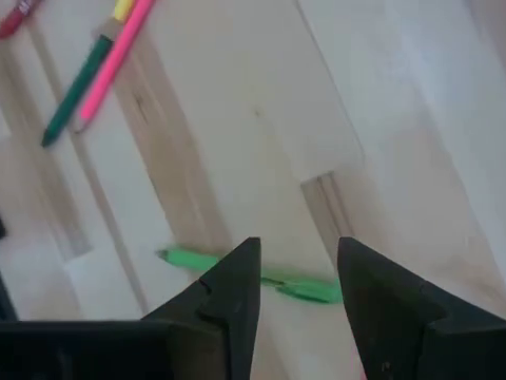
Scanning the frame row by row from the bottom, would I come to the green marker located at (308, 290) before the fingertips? yes
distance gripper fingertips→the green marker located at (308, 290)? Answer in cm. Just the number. 11.1
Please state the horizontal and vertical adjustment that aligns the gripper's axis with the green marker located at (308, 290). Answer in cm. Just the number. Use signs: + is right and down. (1.4, 7.5)
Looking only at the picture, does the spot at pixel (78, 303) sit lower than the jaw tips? yes
